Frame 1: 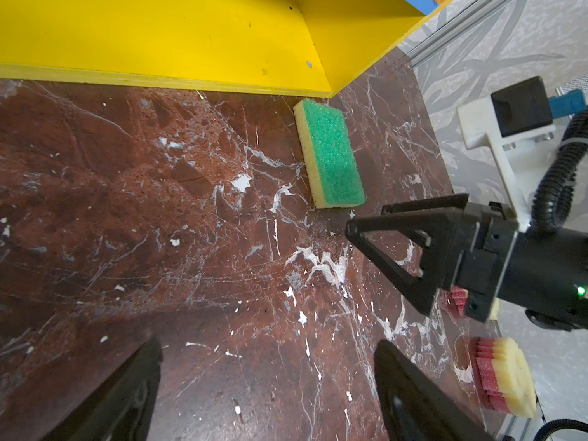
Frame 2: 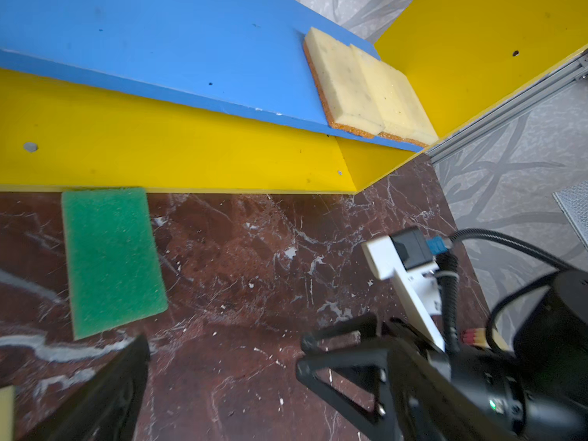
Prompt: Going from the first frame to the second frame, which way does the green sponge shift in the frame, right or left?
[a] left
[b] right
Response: [a]

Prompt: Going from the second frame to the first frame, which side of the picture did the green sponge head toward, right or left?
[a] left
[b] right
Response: [b]

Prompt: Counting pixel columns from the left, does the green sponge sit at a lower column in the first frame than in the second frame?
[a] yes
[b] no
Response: [b]

